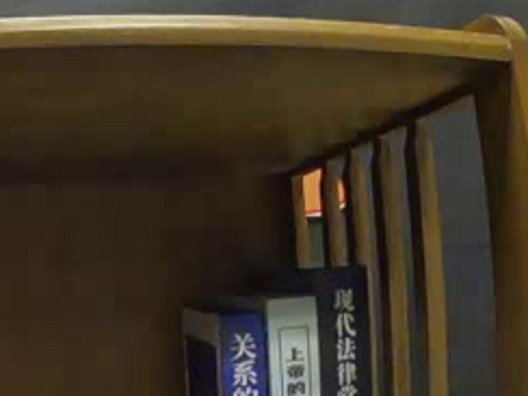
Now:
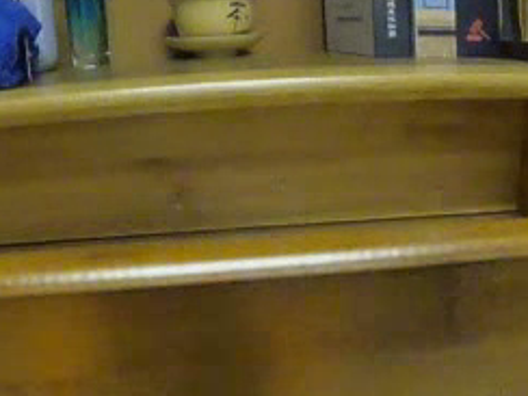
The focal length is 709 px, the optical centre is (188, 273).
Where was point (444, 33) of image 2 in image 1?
out of view
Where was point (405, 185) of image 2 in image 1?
out of view
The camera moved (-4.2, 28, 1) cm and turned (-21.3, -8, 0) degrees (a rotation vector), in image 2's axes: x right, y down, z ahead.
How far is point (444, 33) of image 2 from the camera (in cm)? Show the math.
Match in image 1: out of view, so can't triangulate
Depth ≈ 48.6 cm
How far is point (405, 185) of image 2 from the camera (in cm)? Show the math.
Match in image 1: out of view, so can't triangulate
Depth ≈ 45.8 cm
